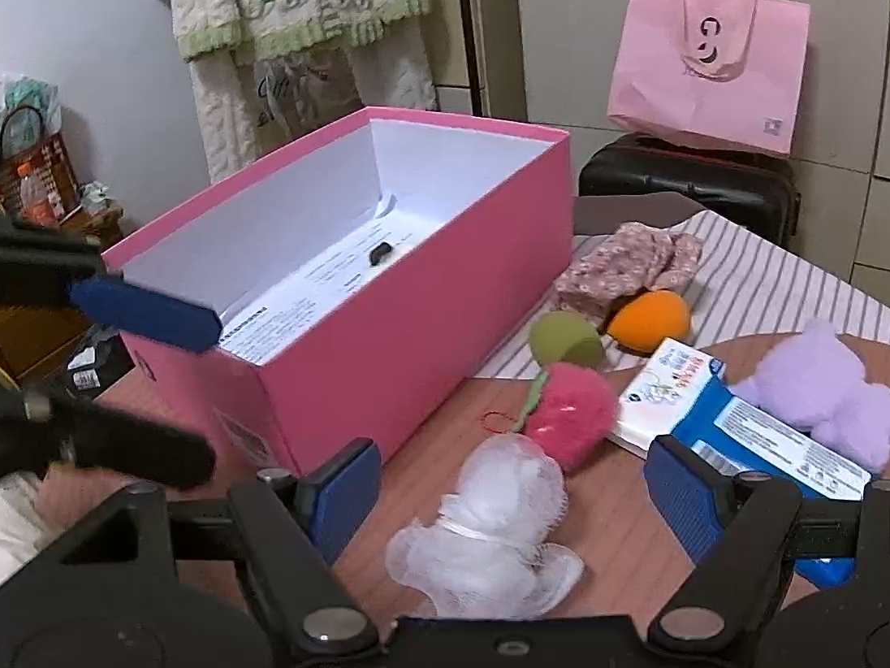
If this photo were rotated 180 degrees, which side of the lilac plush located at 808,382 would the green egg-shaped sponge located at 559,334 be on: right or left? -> Right.
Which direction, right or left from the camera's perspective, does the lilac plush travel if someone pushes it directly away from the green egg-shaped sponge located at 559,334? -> Right.
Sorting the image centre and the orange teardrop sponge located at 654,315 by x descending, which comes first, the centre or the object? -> The object.
